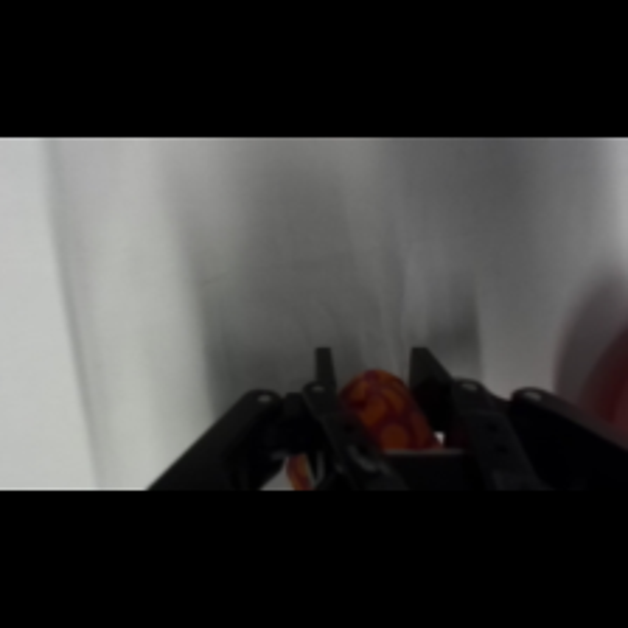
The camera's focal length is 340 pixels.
Question: Need depth of pixel <508, 208> from the camera. Report lengths in cm.
Answer: 17.2 centimetres

Question: How far is pixel <405, 346> from where the picture was taken? Report lengths in cm.
Answer: 17.5 centimetres

Question: Tell me the distance between the camera and pixel <23, 234>. Report lengths in cm.
Answer: 16.9 centimetres

